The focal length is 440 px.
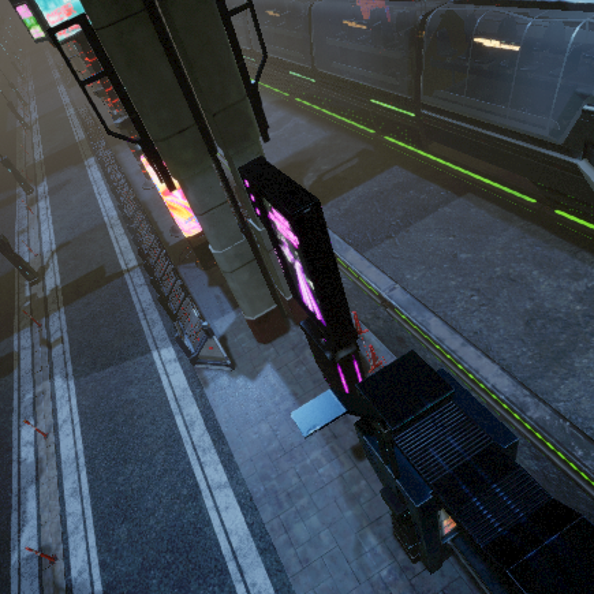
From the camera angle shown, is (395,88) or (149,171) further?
(395,88)

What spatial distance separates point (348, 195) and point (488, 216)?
6159 millimetres

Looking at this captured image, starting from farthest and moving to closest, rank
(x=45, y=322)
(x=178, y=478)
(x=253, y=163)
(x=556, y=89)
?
(x=45, y=322) → (x=556, y=89) → (x=178, y=478) → (x=253, y=163)

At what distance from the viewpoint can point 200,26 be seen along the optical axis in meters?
8.39

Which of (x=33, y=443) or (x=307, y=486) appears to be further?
(x=33, y=443)

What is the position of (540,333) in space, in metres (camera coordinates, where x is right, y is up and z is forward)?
(6.79, -1.07, 12.33)

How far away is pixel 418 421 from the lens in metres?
6.47

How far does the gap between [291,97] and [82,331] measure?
21.7m

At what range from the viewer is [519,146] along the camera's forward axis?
14110 mm

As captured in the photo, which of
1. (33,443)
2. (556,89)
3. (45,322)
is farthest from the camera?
(45,322)

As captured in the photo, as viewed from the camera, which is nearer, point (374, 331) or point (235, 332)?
point (374, 331)

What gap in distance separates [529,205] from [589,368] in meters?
7.04

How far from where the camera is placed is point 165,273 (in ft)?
55.2

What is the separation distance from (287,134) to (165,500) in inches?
874

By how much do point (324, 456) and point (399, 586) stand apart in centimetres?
310

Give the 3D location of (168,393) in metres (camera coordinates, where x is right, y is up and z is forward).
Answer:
(-3.91, -2.97, 13.02)

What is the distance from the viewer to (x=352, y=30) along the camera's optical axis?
2031 cm

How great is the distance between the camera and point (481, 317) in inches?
523

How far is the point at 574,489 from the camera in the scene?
9222mm

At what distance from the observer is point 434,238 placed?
16.5 metres

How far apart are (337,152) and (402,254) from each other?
373 inches

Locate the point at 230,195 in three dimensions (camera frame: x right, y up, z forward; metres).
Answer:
(-1.65, 2.45, 10.91)

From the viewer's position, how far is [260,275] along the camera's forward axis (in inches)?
468
